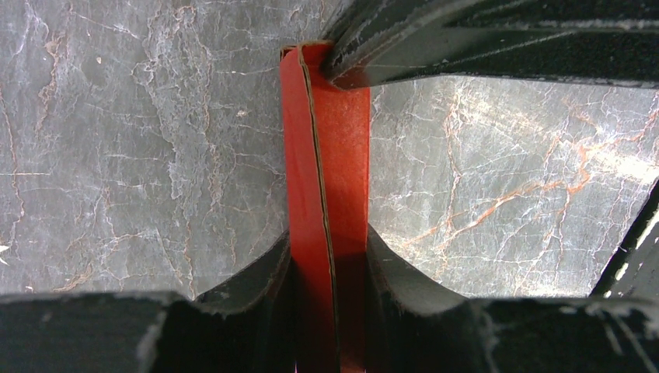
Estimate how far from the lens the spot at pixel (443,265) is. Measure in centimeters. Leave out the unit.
19.3
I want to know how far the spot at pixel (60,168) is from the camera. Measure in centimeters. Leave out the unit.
17.7
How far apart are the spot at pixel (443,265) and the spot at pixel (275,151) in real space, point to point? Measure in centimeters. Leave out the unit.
11.4
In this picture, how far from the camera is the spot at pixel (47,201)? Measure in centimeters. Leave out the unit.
18.1
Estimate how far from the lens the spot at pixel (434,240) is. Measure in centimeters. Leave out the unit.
19.0
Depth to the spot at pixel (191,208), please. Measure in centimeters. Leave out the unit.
18.3
